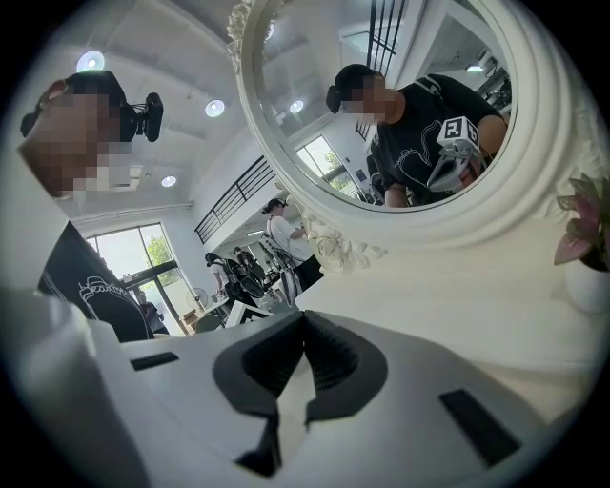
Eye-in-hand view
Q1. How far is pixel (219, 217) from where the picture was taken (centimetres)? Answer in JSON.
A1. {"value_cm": 476}

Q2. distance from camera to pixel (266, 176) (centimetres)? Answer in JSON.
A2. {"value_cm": 394}

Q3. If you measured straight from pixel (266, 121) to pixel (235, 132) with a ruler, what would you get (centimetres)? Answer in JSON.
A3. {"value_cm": 530}

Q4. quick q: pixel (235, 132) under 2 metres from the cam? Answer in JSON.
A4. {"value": false}

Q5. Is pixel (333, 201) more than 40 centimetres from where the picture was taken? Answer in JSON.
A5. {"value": false}

